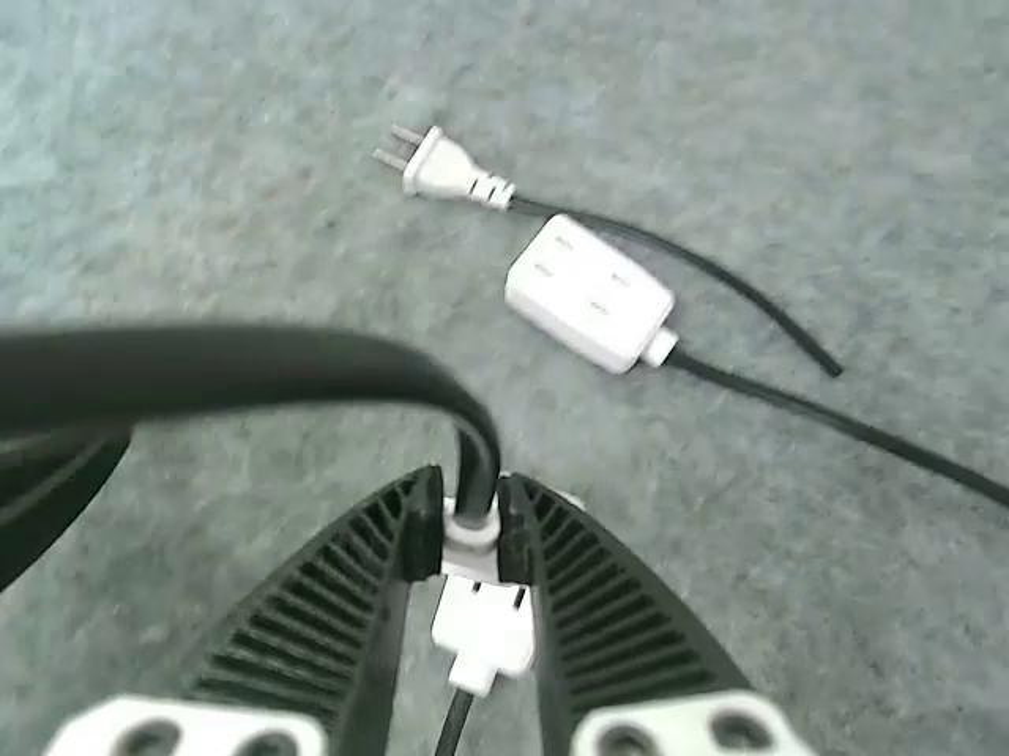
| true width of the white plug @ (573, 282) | 3 centimeters |
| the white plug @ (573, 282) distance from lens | 22 centimeters |
